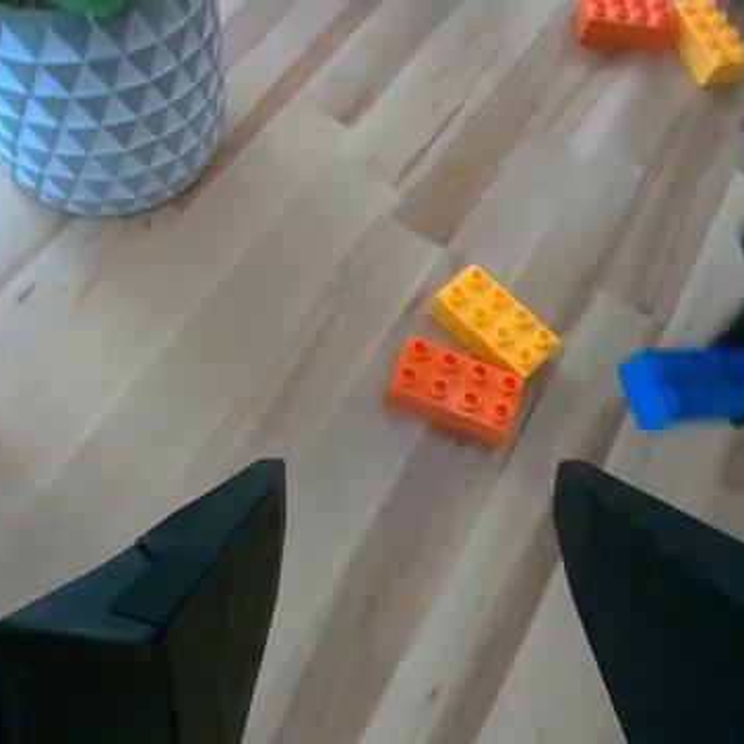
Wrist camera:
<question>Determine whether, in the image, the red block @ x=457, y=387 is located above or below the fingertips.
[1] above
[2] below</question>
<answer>[1] above</answer>
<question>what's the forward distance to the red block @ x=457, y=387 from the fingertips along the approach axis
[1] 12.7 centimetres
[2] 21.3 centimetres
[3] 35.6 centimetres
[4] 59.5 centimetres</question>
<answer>[2] 21.3 centimetres</answer>
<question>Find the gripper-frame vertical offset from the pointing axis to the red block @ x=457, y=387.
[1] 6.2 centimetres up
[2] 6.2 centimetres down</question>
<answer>[2] 6.2 centimetres down</answer>
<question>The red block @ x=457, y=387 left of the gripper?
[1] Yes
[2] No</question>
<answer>[2] No</answer>
